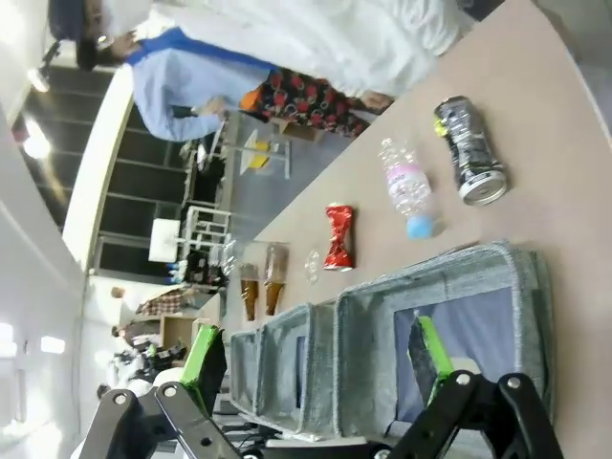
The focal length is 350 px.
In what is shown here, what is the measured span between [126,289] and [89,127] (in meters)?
2.83

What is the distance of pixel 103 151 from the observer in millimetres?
5032

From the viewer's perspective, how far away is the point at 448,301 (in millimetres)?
390

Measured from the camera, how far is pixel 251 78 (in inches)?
58.85

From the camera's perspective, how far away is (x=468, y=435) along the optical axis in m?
0.31

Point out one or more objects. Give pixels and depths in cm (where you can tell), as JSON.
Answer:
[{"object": "red can", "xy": [337, 236], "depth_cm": 61.0}, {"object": "Can basket", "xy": [497, 263]}]

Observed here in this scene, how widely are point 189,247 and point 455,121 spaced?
5174 millimetres

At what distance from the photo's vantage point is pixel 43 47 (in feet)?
10.89

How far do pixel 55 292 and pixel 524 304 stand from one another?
495.4 cm

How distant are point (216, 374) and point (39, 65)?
5616 millimetres

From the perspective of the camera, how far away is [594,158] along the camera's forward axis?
24.0 centimetres

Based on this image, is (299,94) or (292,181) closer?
(299,94)

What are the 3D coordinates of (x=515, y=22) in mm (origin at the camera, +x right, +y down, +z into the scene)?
(266, -272, 322)

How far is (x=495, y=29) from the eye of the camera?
355 mm

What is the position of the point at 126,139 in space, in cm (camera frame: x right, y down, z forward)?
(-320.9, -173.7, 545.5)

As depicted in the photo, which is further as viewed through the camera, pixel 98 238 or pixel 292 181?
pixel 98 238

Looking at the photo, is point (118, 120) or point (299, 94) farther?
point (118, 120)

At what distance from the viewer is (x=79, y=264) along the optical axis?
477.1cm
